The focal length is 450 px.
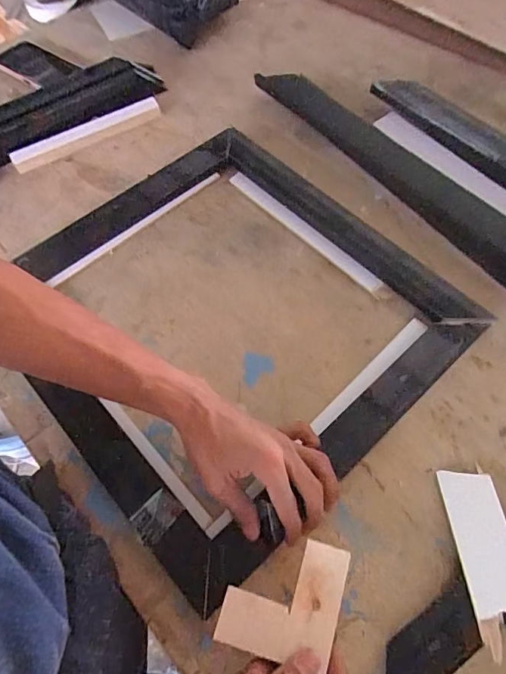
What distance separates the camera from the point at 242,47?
76.6 cm

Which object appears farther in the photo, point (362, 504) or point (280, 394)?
point (280, 394)

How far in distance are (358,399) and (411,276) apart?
0.163 metres

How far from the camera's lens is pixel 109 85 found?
68.9 centimetres

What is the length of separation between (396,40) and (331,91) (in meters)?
0.131

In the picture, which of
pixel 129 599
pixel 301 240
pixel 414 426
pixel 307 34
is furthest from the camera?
pixel 307 34

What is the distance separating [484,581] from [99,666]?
327 millimetres

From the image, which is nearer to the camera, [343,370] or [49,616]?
[49,616]

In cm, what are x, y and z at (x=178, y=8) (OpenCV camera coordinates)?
(-12.6, -55.4, 77.1)

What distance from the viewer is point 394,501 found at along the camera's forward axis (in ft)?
1.437

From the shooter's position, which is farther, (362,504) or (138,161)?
(138,161)

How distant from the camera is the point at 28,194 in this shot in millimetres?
634

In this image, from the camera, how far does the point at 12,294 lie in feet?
1.160

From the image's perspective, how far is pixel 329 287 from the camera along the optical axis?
1.805 ft

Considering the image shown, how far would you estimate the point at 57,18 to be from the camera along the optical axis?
85.9cm

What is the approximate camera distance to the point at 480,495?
1.385 ft

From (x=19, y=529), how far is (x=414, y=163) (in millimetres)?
576

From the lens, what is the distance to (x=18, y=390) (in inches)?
19.89

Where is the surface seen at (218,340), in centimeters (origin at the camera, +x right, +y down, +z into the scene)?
(-4.1, 0.4, 52.7)

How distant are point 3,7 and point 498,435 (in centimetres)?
117.4

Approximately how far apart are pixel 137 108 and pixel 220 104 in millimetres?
130

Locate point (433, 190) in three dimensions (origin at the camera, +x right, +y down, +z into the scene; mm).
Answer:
(227, -184, 564)

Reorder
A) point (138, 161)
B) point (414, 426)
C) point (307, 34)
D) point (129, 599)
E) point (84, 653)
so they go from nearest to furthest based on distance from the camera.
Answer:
point (84, 653) → point (129, 599) → point (414, 426) → point (138, 161) → point (307, 34)
